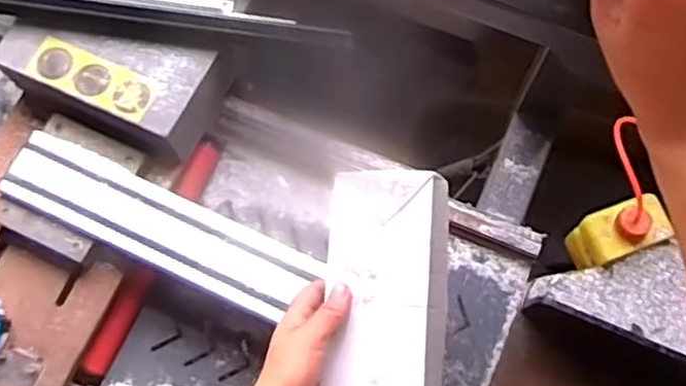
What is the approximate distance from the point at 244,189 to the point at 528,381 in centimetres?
40.4

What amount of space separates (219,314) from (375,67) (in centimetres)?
47.5

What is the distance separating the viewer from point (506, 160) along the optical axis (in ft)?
2.862

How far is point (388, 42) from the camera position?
108.2 cm

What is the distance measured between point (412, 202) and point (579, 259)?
0.370m

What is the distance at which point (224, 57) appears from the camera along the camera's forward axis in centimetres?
81.7

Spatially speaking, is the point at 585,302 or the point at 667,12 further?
the point at 585,302

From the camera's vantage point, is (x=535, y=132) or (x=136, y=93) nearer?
(x=136, y=93)

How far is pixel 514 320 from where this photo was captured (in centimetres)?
79.8

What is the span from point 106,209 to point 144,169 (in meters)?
0.073

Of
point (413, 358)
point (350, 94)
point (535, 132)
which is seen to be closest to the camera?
point (413, 358)

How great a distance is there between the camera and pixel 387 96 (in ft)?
3.712

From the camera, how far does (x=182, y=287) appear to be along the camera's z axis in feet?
2.766

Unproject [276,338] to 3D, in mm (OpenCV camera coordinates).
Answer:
(-53, 120, 579)

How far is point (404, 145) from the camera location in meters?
1.167

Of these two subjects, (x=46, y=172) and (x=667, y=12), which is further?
(x=46, y=172)

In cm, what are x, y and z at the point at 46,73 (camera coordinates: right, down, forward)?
(-31.9, -12.9, 78.9)

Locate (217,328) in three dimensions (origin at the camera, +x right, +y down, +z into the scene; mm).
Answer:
(-145, 160, 832)

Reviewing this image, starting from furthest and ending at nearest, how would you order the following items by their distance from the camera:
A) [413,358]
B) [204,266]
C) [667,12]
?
[204,266] > [413,358] > [667,12]

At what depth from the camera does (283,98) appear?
1.066m

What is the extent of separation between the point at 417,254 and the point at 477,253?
273mm

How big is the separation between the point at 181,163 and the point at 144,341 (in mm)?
209

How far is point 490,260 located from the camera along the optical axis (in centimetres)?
82.1
